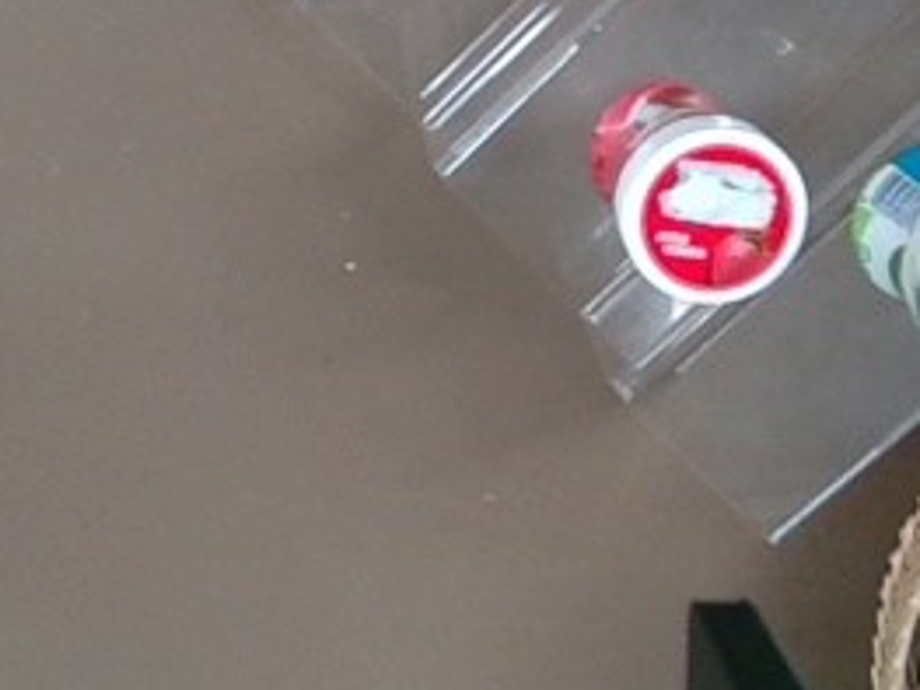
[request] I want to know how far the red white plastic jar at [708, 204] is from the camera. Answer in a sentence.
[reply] The camera is separated from the red white plastic jar at [708, 204] by 39.7 cm.
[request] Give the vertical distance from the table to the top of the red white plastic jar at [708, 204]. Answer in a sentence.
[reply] The top of the red white plastic jar at [708, 204] is 17.0 cm above the table.
